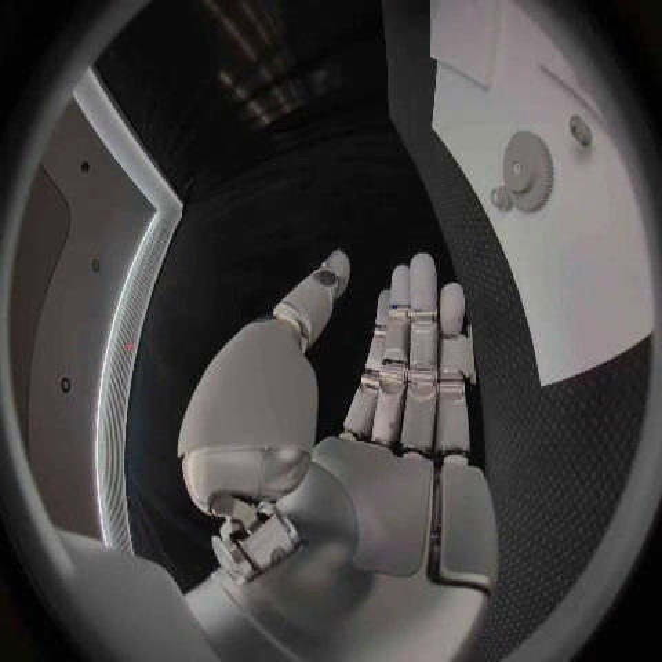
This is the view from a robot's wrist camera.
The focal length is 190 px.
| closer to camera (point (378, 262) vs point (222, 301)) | Point (378, 262) |
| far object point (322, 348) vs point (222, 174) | Point (222, 174) |
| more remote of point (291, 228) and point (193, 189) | Point (193, 189) |
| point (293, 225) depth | 71.5 cm |
